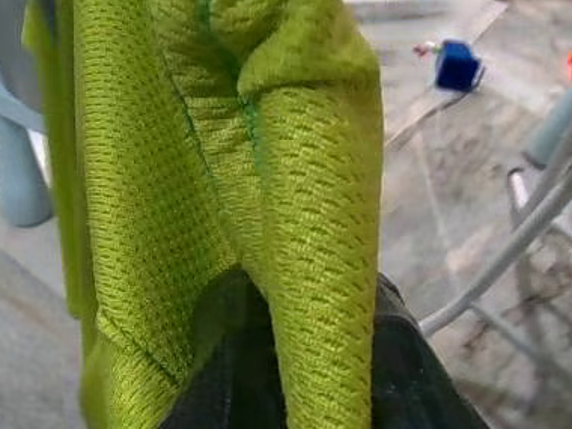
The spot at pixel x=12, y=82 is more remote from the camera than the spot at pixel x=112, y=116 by 67.6 cm.
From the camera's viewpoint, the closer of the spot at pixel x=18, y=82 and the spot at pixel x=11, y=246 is the spot at pixel x=18, y=82.
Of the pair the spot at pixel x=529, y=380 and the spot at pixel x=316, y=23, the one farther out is the spot at pixel x=529, y=380.
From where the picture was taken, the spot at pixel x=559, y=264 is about 109.8 cm away.
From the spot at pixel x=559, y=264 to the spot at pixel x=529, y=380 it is 24.2 cm.
